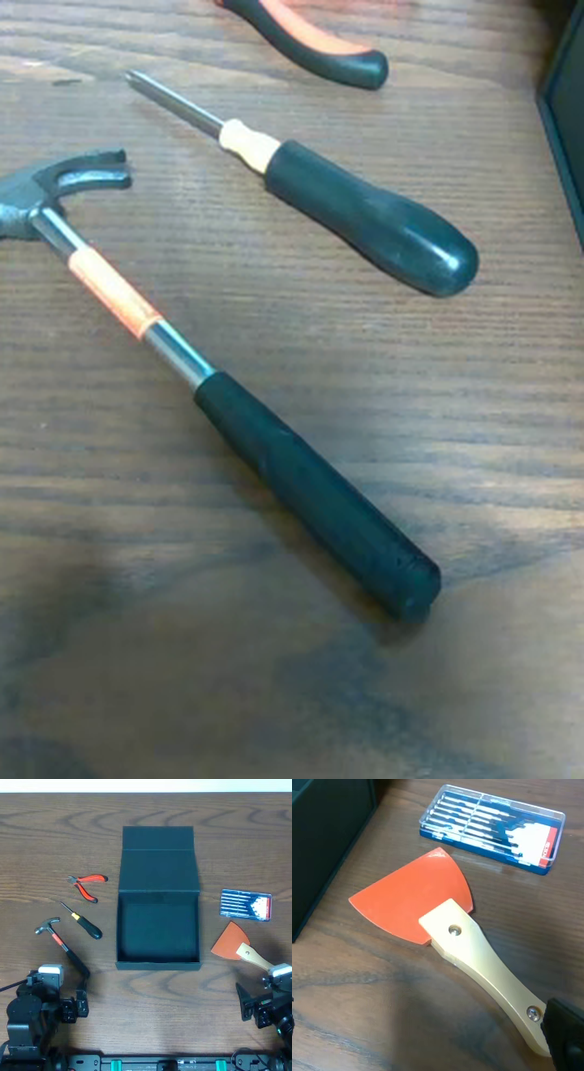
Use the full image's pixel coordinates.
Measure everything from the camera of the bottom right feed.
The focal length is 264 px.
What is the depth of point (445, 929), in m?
0.20
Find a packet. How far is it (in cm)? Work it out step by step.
Pixel: (495, 828)
Edge pixels: (430, 804), (559, 846)
Size in pixels = sqrt((559 - 430)^2 + (846 - 804)^2) = 136 px
Actual size ≈ 13.7 cm
Distance = focal length * actual size / size in pixels = 264 * 13.7 / 136 = 26.6 cm
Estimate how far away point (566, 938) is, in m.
0.21
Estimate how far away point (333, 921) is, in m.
0.22
